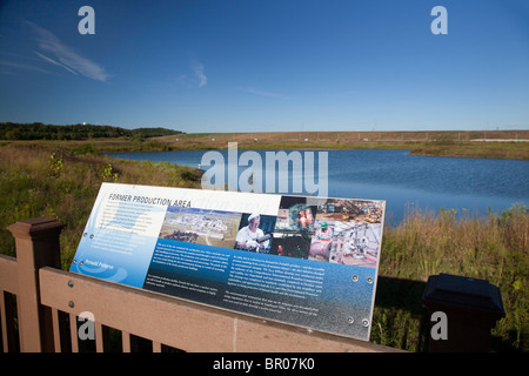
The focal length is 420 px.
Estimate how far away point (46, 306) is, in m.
1.38
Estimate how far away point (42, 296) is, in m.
1.36
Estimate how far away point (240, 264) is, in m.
1.17
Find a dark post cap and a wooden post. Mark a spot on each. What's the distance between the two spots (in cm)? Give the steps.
Dark post cap: at (463, 295), depth ~ 94.3 cm
Wooden post: at (28, 267), depth ~ 136.1 cm
Offset across the image ~ 120.4 cm
Depth offset = 136.1 - 94.3 = 41.8 cm
Distance = sqrt(offset across the image**2 + depth offset**2) = sqrt(120.4**2 + 41.8**2) = 127.4 cm
